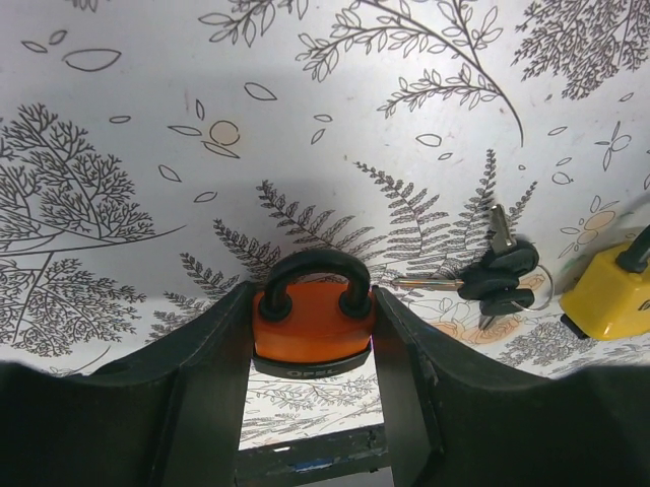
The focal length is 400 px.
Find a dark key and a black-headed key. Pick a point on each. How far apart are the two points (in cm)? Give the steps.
Dark key: at (481, 281), depth ≈ 16.4 cm
Black-headed key: at (495, 304), depth ≈ 17.2 cm
Gap in the image plane ≈ 1.4 cm
Depth gap = 17.2 − 16.4 = 0.8 cm
Straight-line distance = √(gap in the image plane² + depth gap²) = √(1.4² + 0.8²) = 1.6 cm
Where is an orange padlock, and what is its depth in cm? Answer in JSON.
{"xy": [312, 327], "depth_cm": 13.0}
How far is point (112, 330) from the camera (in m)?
0.150
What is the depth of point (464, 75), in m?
0.104
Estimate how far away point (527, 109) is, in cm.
11.5
